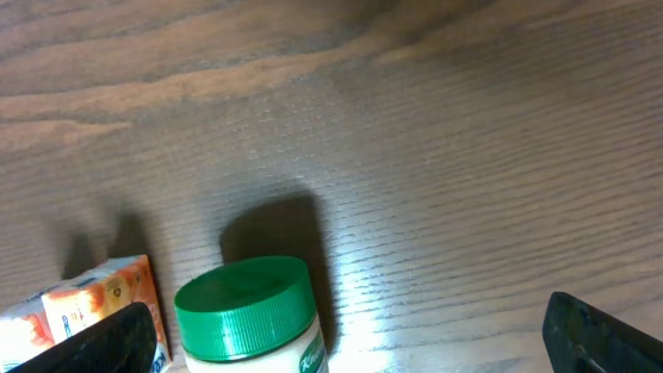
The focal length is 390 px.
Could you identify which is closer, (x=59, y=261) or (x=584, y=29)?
(x=584, y=29)

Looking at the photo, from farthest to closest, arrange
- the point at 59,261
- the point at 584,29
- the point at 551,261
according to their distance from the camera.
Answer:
the point at 59,261, the point at 551,261, the point at 584,29

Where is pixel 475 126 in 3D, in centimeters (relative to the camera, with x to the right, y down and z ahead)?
(7.6, -3.1, 20.2)

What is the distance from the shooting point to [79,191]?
0.751 ft

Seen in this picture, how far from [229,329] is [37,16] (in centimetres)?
20.0

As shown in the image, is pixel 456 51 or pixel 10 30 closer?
pixel 456 51

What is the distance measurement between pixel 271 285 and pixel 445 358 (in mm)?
121

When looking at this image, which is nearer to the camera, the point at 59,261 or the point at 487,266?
the point at 487,266

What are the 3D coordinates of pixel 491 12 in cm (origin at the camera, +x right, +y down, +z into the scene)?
(8.0, -8.7, 19.2)

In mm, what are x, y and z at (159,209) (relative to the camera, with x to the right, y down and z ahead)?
(-100, 13, 226)

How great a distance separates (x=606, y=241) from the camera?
0.671ft

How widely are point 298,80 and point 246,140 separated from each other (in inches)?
1.70

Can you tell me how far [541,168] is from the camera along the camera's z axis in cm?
20.2

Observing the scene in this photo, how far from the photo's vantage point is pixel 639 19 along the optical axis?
7.31 inches

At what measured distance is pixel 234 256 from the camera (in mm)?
226

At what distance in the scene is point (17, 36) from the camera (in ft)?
0.711

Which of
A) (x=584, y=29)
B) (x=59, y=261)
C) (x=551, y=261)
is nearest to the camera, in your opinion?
(x=584, y=29)

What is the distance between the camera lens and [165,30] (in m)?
0.208

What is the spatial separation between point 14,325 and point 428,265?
21.1 centimetres

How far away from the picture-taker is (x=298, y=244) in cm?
22.1

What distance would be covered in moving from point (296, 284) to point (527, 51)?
16.1cm

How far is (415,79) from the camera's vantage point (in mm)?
200

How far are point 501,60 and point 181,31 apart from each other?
0.168 meters
